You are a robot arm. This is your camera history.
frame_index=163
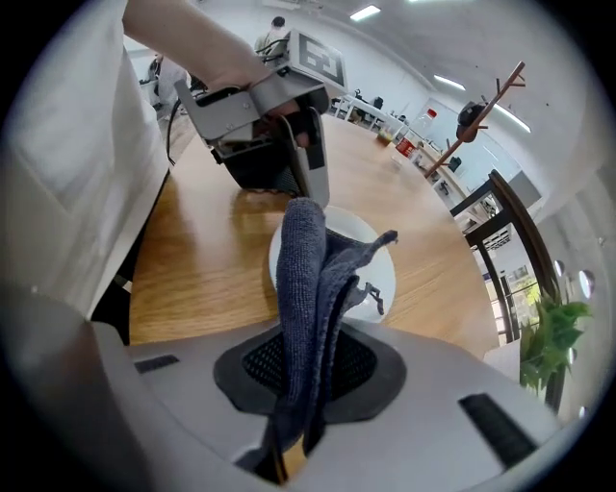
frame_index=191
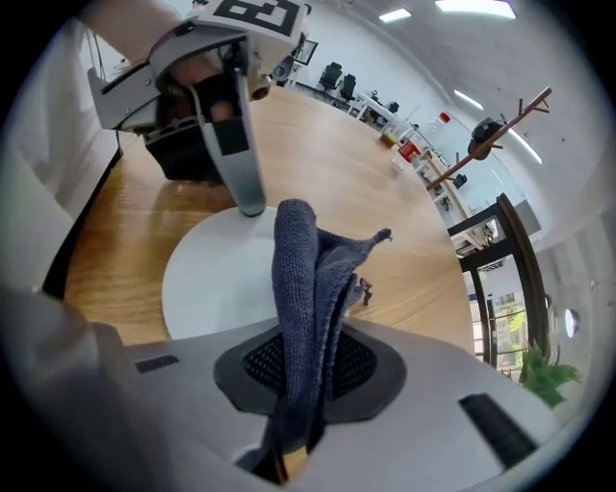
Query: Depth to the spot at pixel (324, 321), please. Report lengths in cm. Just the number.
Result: 7.5
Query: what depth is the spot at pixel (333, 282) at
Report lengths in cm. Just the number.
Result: 8.2
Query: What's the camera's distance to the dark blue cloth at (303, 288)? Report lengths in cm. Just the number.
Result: 7.7
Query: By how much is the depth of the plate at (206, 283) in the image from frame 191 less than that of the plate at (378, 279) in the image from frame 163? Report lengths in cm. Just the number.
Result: 7.1
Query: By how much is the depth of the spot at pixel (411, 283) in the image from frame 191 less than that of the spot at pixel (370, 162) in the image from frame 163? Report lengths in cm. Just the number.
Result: 15.0
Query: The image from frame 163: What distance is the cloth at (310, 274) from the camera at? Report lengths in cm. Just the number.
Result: 7.8
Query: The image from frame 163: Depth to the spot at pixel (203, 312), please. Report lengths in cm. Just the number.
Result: 9.9
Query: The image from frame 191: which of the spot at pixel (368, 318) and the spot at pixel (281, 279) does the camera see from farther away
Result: spot at pixel (368, 318)
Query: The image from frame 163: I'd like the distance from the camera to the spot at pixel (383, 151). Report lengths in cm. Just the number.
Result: 44.6
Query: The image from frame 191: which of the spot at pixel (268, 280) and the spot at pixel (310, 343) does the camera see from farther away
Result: spot at pixel (268, 280)
